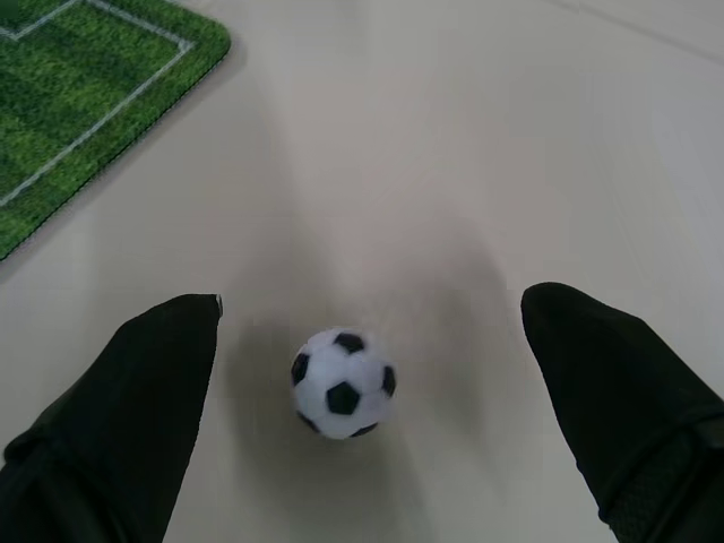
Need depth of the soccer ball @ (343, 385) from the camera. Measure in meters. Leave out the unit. 0.092
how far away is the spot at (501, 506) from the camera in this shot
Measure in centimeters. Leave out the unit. 9.9
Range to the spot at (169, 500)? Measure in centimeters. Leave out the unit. 7.2
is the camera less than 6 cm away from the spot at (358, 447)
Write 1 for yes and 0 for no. 0
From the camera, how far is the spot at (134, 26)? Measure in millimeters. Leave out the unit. 145
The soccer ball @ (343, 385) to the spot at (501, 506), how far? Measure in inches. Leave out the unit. 1.8
